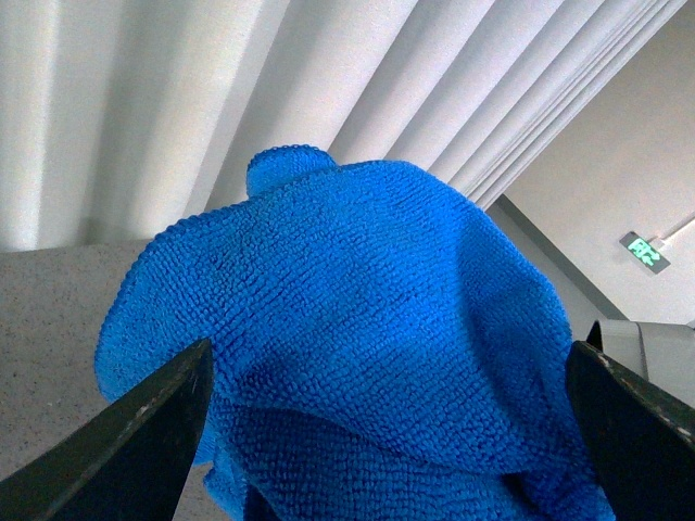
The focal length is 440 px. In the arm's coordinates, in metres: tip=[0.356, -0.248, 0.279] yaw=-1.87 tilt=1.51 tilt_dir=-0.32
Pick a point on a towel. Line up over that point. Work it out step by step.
Towel: pixel (358, 314)
Where the gripper would land: (365, 383)
Gap right in the picture ≈ -0.005 m
Gap up in the picture ≈ 0.016 m
Picture right, in the arm's axes = (cos(yaw), sin(yaw)) = (cos(-1.87), sin(-1.87)) = (-0.295, -0.956)
Picture up, in the arm's axes = (-sin(yaw), cos(yaw)) = (0.956, -0.295)
Move = gap right × picture right + gap up × picture up = -0.005 × (-0.295, -0.956) + 0.016 × (0.956, -0.295) = (0.017, 0.000) m
Target = tip + move = (0.356, -0.248) + (0.017, 0.000) = (0.373, -0.248) m
Length of the move = √(0.017² + 0.000²) = 0.017 m
Lined up before the move (within 0.02 m)? 0.017 < 0.02, so yes
